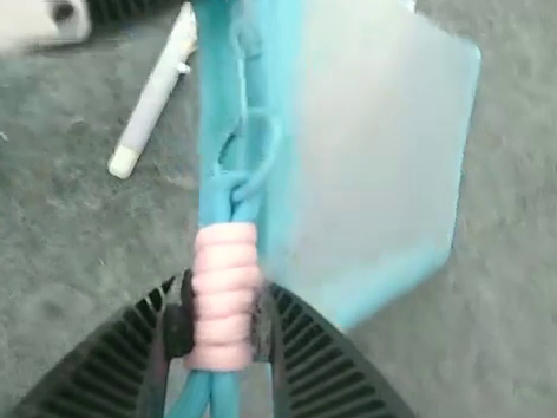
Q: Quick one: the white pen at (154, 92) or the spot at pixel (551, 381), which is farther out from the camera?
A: spot at pixel (551, 381)
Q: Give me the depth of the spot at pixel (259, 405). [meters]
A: 0.288
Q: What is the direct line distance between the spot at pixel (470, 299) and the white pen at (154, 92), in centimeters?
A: 21.7
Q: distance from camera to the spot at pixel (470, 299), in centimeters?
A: 32.2
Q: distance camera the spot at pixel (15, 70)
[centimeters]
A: 26.1
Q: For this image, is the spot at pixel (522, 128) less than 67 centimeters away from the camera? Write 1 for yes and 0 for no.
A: 1
